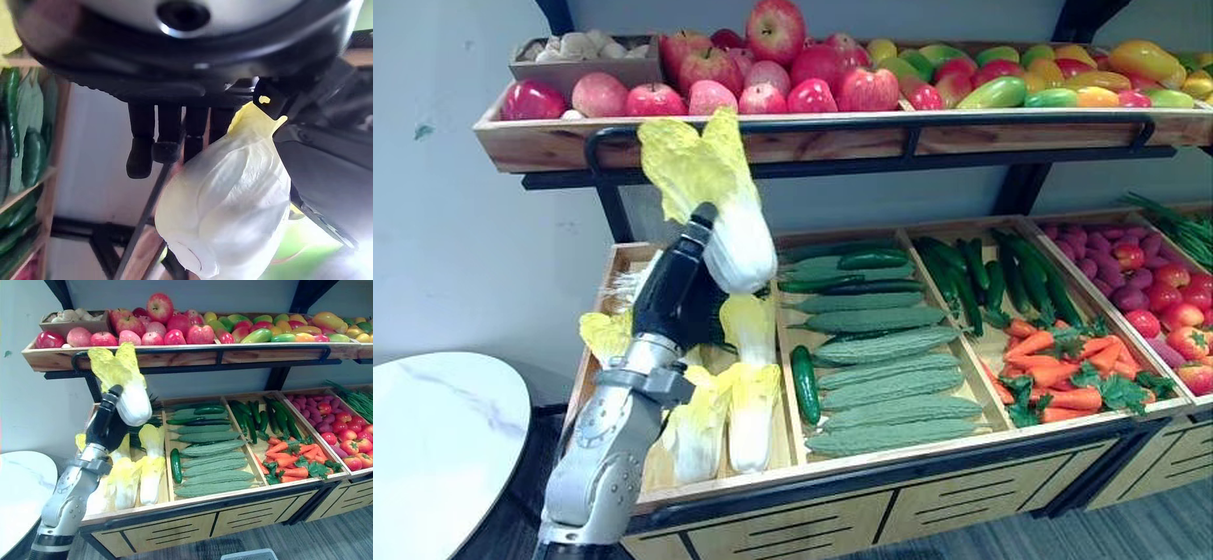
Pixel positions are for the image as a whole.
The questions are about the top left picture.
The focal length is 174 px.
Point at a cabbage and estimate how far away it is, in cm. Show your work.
Position in the image: (229, 207)
Opposite edges: (196, 156), (282, 234)
Span in the image = √((282 - 196)² + (234 - 156)²) = 116 px
Physical span ≈ 5.9 cm
Distance from the camera = focal length · physical span / span in the image = 174 · 5.9 / 116 = 8.9 cm
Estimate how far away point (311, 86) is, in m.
0.057
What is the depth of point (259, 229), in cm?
8.3
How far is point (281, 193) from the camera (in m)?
0.087
